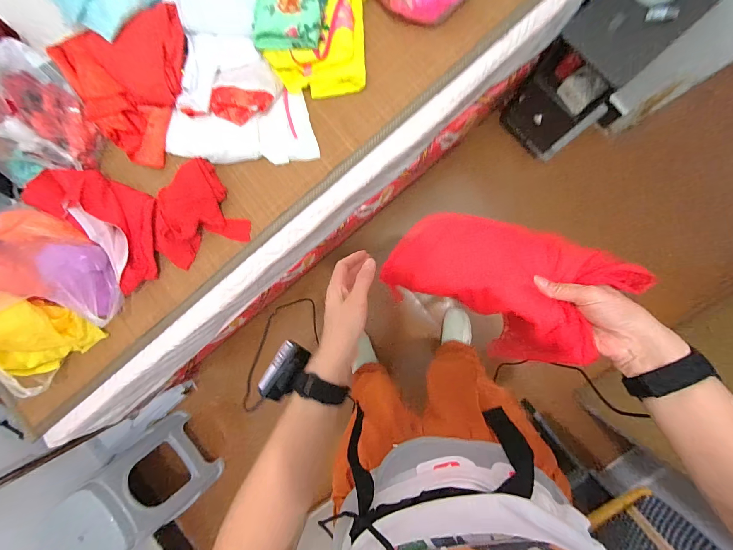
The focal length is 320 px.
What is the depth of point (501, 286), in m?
0.346
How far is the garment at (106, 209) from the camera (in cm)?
77.3
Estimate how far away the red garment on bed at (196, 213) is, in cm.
77.1
